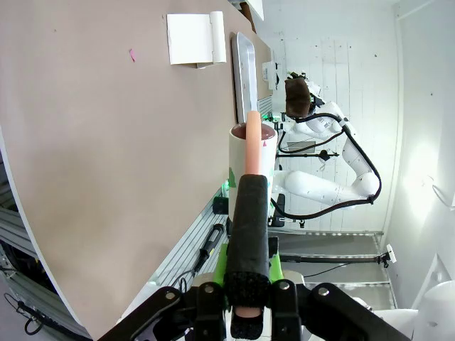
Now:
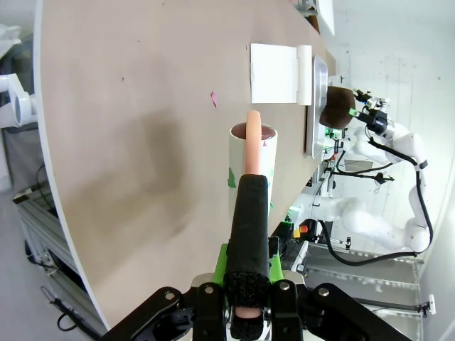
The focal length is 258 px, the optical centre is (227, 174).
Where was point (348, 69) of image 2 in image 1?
[283, 56]
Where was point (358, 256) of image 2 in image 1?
[316, 235]
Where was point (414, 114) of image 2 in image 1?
[353, 92]
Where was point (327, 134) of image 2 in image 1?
[266, 118]
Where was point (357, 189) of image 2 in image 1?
[303, 169]
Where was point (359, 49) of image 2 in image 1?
[293, 36]
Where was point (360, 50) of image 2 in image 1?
[295, 37]
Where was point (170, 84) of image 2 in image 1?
[93, 39]
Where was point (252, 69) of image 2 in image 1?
[169, 36]
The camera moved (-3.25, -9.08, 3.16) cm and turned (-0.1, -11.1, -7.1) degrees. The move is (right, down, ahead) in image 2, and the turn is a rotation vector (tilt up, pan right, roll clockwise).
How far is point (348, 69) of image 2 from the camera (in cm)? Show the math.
Same point in image 1: (283, 56)
Lens distortion: too large to triangulate
Depth ~ 330.0 cm
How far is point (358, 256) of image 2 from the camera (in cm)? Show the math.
Same point in image 1: (316, 235)
Lens distortion: too large to triangulate
Depth ~ 399.6 cm
